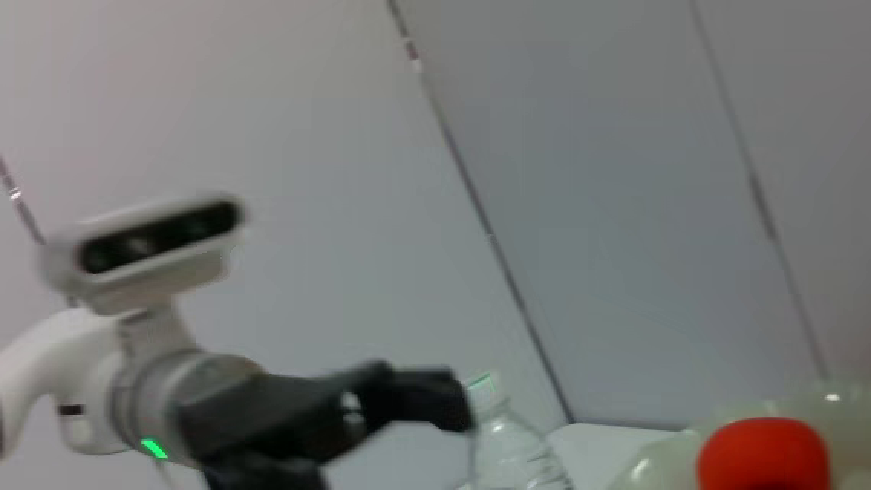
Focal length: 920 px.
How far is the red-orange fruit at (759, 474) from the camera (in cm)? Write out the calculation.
True size ≈ 8.4 cm
Edge pixels: (697, 474), (830, 474)
Size in pixels = 830 - 697 = 133 px
Depth = focal length * true size / size in pixels = 920 * 8.4 / 133 = 58.1 cm
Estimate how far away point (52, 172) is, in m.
0.834
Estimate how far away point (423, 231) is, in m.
0.986
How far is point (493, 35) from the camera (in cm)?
83.7
